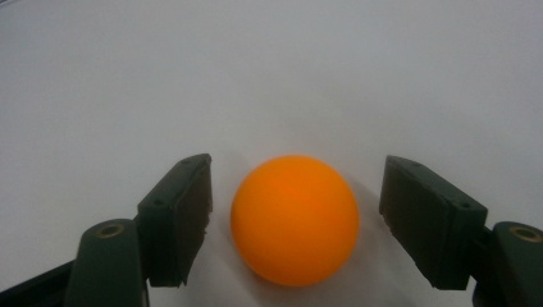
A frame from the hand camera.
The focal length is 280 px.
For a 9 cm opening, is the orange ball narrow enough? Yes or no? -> yes
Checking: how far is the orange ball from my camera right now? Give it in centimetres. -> approximately 7.9 cm
